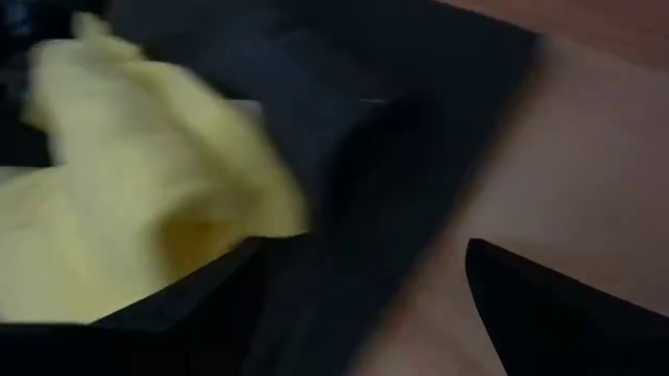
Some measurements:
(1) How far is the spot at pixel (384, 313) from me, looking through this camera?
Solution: 6.0 inches.
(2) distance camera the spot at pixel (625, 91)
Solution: 4.3 inches.
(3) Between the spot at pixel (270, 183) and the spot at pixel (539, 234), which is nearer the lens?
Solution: The spot at pixel (539, 234).
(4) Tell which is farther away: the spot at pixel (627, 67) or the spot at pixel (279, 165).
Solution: The spot at pixel (279, 165).
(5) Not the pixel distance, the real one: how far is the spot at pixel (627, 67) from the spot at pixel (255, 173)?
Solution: 5.5 inches.
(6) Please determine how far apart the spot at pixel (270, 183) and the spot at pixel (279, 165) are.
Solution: 0.4 inches.
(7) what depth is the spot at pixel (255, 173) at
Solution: 6.0 inches.
